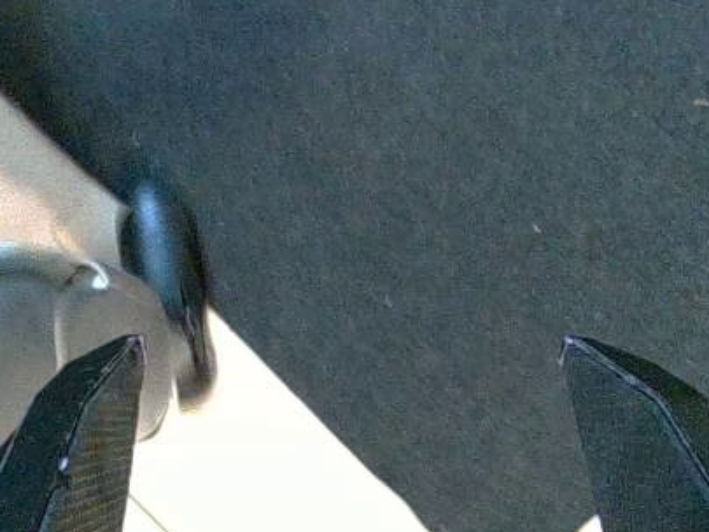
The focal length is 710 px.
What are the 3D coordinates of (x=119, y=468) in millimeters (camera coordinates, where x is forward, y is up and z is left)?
(96, -28, 32)

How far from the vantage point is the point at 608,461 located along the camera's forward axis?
0.331 ft

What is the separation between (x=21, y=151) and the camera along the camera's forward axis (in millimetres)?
618

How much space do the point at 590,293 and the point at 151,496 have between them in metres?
0.45

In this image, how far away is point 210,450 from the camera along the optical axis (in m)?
0.66

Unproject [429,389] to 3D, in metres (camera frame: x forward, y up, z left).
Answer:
(0.657, -0.112, -0.068)

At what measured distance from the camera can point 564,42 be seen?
0.64m

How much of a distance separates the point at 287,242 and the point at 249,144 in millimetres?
93

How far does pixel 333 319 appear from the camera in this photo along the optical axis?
2.110 ft

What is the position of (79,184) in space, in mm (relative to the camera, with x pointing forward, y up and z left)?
(621, 73, 245)

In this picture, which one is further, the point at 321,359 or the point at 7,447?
the point at 321,359

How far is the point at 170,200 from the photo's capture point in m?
0.62

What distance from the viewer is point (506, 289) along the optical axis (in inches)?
25.78

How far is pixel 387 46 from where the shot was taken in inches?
24.75

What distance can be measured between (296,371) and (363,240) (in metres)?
0.13

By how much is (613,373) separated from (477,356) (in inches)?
22.26

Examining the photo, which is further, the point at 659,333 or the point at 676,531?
the point at 659,333

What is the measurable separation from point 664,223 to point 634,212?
0.095ft

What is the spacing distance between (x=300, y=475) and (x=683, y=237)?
1.341 feet

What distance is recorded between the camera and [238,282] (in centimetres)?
63.4

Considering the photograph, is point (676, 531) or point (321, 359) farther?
point (321, 359)
